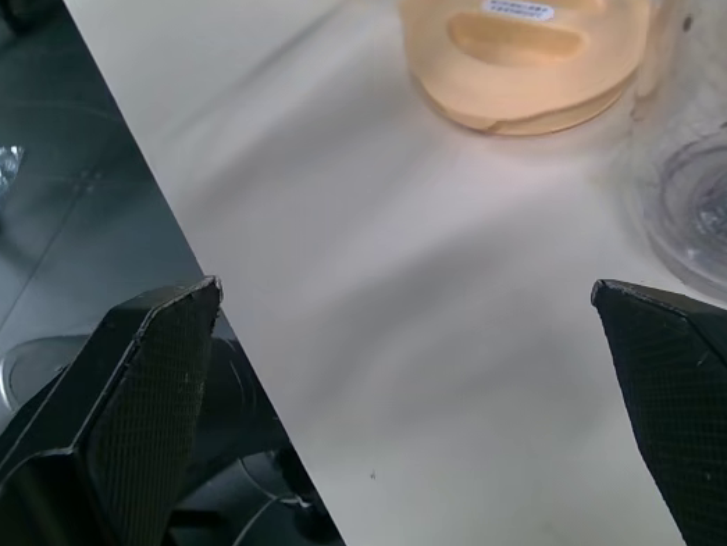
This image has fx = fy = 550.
[request] Find the distance between the surface at x=142, y=304 and the camera.
1: 0.052 metres 2: 0.077 metres
[reply] 2
[request] Find the distance between the surface at x=406, y=286 and the camera.
1: 0.159 metres 2: 0.247 metres
[reply] 2
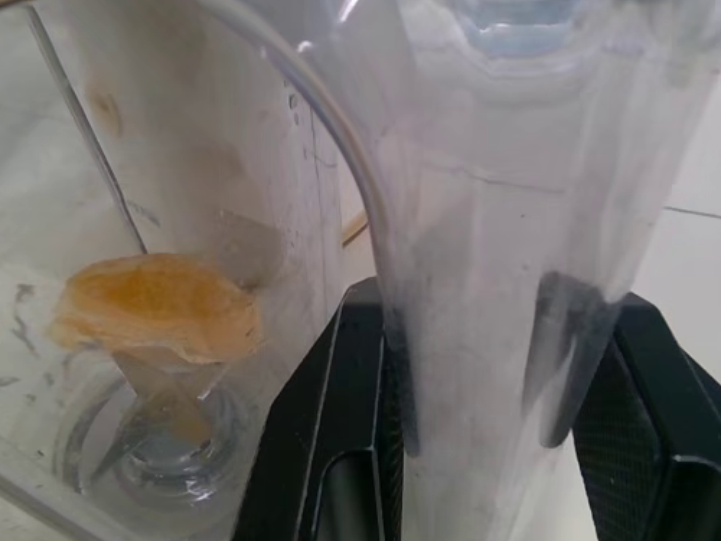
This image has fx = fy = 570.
[request] Find the distance between the surface at x=385, y=414 and the camera.
1: 0.035 metres 2: 0.067 metres 3: 0.129 metres 4: 0.018 metres
[reply] 2
[request] Find the distance between the surface at x=277, y=416 and the camera.
1: 0.138 metres 2: 0.065 metres
[reply] 2
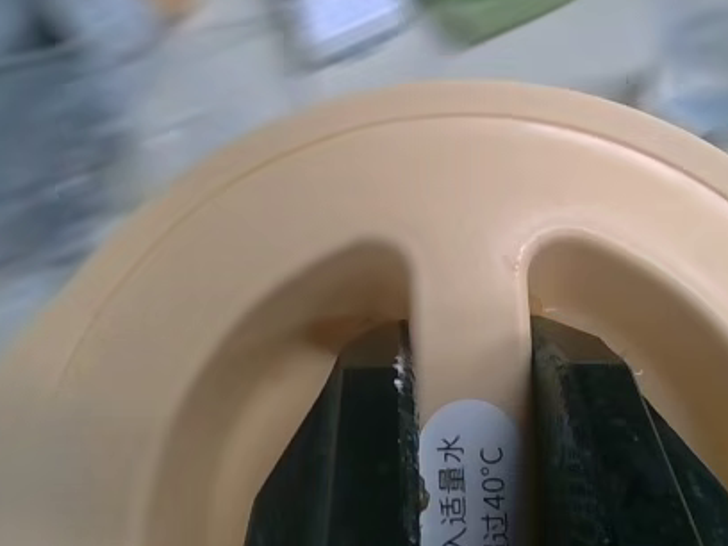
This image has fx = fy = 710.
[request] Find the distance between the surface at x=314, y=268 and the camera.
1: 0.046 metres 2: 0.095 metres 3: 0.415 metres 4: 0.199 metres
[reply] 2
[request] Find the distance between the surface at x=306, y=336 and the camera.
1: 0.053 metres 2: 0.205 metres 3: 0.105 metres 4: 0.403 metres
[reply] 3
